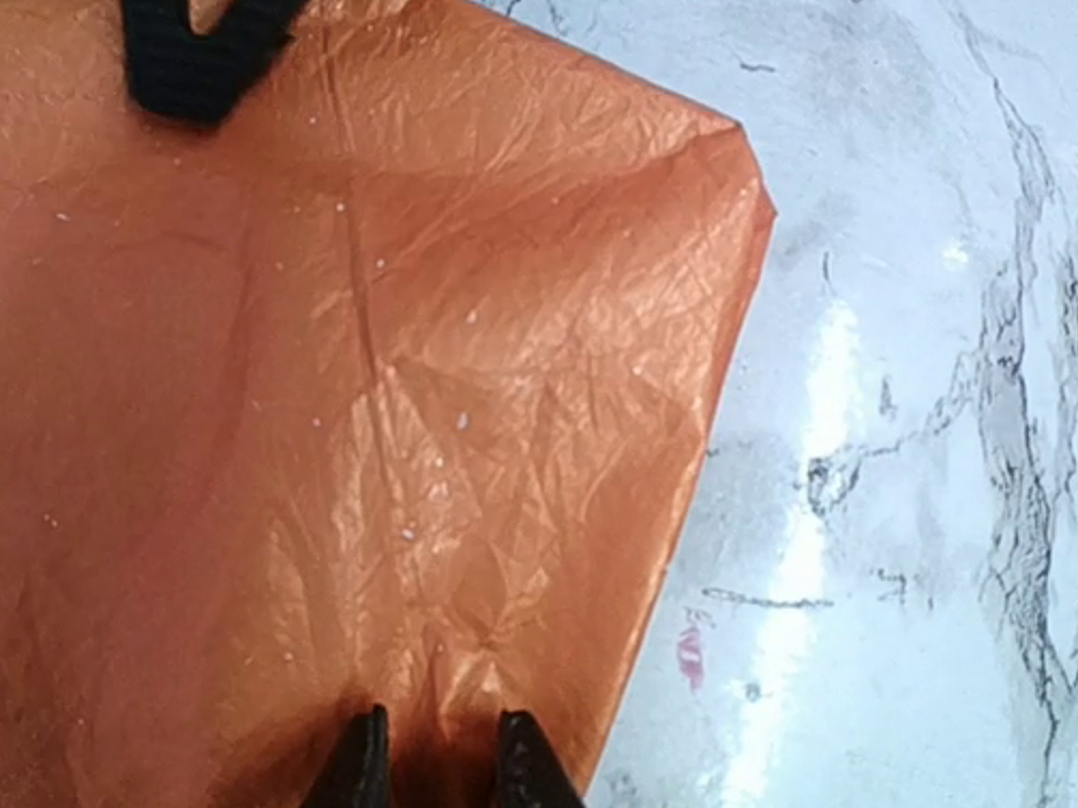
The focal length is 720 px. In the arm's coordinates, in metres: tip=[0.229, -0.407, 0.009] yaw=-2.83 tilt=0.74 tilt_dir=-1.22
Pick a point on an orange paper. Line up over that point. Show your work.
Orange paper: at (168, 446)
Spot straight below the gripper: (442, 742)
Error right in the image: about -0.042 m
Error up in the image: about 0.043 m
Image right, in the arm's axes = (cos(yaw), sin(yaw)) = (cos(-2.83), sin(-2.83)) = (-0.952, -0.307)
Image up, in the arm's axes = (-sin(yaw), cos(yaw)) = (0.307, -0.952)
Move = error right * image right + error up * image up = -0.042 * (-0.952, -0.307) + 0.043 * (0.307, -0.952) = (0.053, -0.028) m
Target = tip + move = (0.229, -0.407) + (0.053, -0.028) = (0.282, -0.435) m
Distance to move = sqrt(0.053^2 + (-0.028)^2) = 0.060 m
Already lined up (within 0.02 m)? 0.060 >= 0.02, so no
